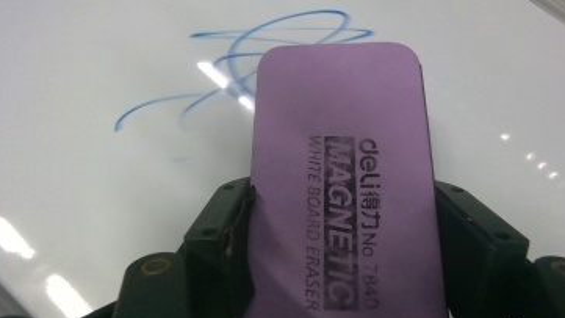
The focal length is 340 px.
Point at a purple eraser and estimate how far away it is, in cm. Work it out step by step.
Location: (345, 317)
Opposite edges: (254, 209), (434, 209)
Apparent span = 434 − 254 = 180 px
Real span ≈ 4.3 cm
Distance = focal length × real span ÷ apparent span = 340 × 4.3 ÷ 180 = 8.1 cm
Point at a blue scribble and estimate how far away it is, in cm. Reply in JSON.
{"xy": [266, 33], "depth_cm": 14.3}
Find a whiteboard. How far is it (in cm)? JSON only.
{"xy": [113, 129], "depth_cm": 12.4}
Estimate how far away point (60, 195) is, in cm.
11.5
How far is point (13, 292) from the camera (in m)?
0.10
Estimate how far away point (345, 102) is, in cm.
8.8
